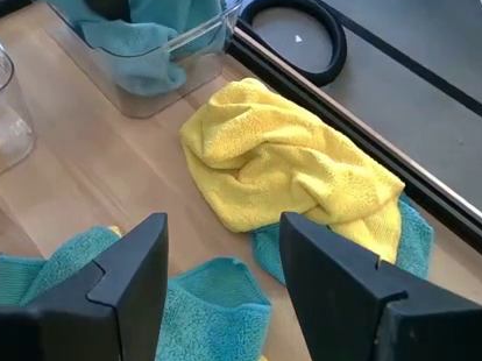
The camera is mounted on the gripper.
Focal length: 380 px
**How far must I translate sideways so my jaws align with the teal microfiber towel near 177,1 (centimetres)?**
left: 2.6

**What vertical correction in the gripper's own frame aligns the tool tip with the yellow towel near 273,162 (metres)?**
down: 0.072

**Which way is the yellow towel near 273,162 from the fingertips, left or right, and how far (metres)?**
right: 0.066

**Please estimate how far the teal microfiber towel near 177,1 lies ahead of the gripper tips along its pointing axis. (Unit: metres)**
0.294

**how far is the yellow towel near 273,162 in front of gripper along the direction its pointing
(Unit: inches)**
9.7

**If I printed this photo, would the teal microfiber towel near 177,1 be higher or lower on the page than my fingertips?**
higher

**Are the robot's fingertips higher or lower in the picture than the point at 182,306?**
higher

